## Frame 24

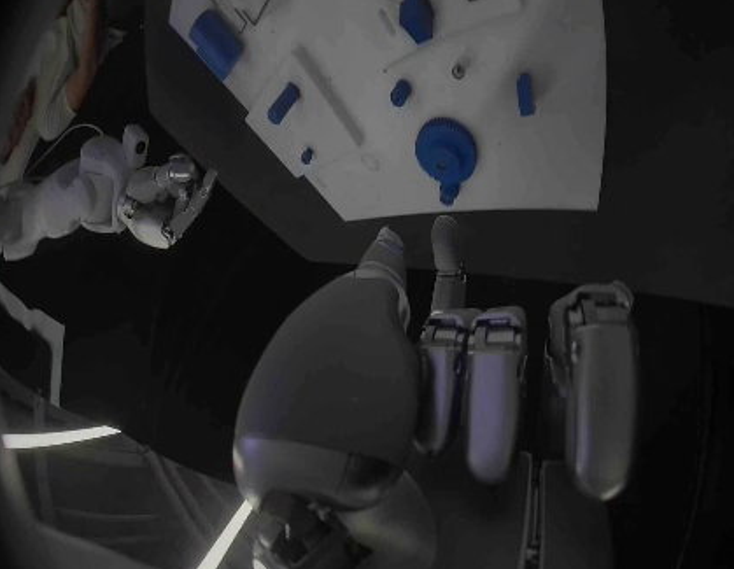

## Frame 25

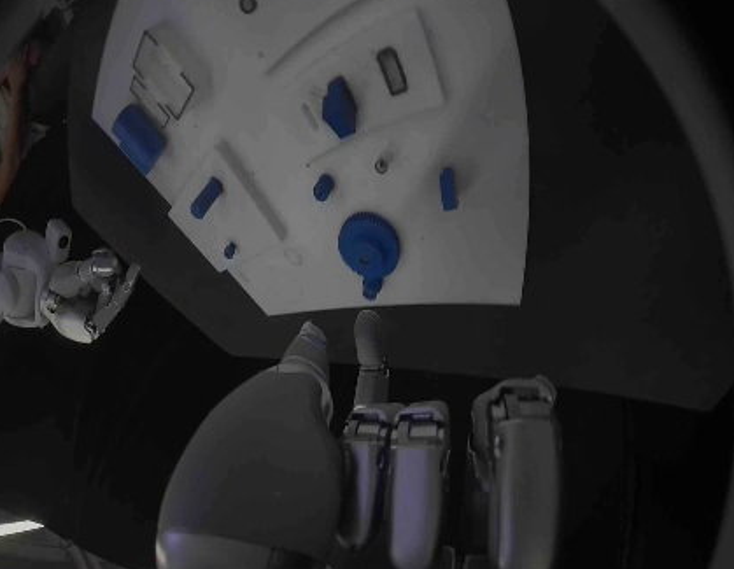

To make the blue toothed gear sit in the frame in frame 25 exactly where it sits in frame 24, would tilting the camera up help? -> no
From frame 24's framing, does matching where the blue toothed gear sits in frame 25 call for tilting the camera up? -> yes
